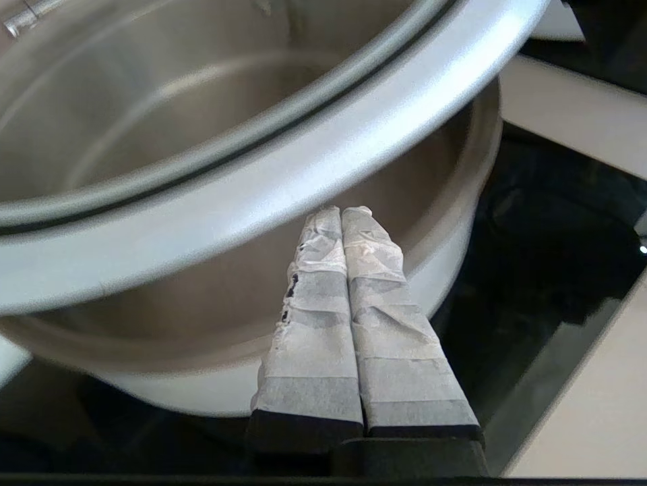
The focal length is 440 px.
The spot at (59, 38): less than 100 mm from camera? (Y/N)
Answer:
N
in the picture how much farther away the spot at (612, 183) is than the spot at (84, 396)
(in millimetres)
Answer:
Roughly 47 mm farther from the camera.
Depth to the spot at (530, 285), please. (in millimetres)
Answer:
I'd estimate 303 mm.
